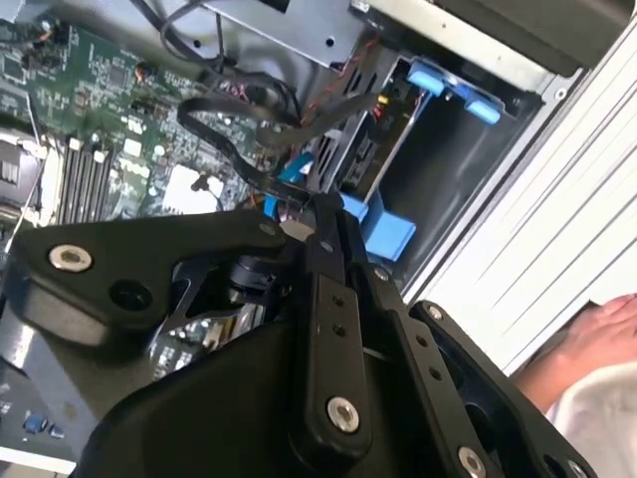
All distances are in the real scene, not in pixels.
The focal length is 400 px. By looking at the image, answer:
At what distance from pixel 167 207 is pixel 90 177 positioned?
7.3 cm

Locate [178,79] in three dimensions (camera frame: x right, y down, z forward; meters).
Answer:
(-0.111, -0.127, 0.315)

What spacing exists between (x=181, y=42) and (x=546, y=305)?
0.460 meters

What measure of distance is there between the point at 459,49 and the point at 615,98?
10.10 inches

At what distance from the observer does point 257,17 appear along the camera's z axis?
0.727 ft

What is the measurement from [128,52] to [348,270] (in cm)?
28.4

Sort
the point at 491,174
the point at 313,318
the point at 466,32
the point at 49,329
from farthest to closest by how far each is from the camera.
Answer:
the point at 491,174
the point at 466,32
the point at 313,318
the point at 49,329

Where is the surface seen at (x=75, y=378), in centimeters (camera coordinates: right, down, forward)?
(-3.8, 2.2, 6.2)

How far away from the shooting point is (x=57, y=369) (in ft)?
0.205

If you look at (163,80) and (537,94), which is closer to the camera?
(537,94)

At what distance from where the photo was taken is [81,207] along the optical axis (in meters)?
0.374

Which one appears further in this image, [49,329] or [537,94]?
[537,94]

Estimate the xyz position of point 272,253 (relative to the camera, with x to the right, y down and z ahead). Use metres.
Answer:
(-0.012, 0.004, 0.109)

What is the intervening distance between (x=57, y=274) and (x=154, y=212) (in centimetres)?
33.0

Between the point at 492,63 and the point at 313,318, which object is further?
the point at 492,63

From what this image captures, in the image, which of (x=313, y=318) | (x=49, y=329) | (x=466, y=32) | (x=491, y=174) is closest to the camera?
(x=49, y=329)

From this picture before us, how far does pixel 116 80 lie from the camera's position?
0.316 m

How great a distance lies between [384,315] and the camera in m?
0.103

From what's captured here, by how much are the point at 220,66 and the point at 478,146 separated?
0.202 m

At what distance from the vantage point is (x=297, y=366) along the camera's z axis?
0.247ft

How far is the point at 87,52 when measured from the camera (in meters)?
0.307

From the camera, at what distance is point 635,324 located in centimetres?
56.4

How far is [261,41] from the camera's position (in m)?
0.311
